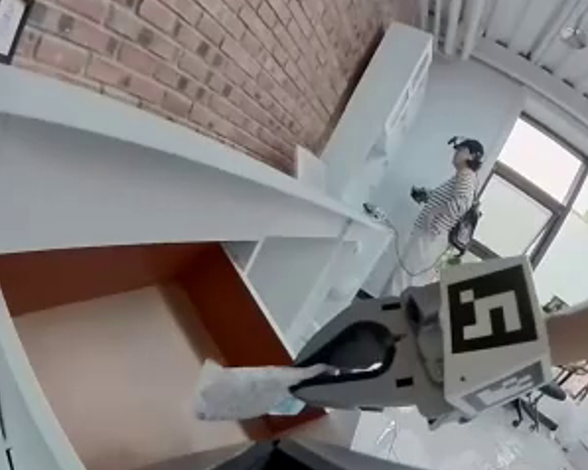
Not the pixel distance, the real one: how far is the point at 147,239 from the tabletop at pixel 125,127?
125 mm.

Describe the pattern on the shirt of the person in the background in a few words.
Dark and white stripes

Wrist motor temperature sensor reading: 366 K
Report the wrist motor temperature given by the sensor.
366 K

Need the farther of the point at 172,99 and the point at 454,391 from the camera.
The point at 172,99.

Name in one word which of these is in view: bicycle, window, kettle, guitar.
Window

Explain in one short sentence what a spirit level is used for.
A spirit level is used to check whether a surface is perfectly horizontal or vertical.

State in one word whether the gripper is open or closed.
Closed

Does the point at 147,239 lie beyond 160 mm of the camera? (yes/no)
Yes.

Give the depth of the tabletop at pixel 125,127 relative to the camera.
102 mm.

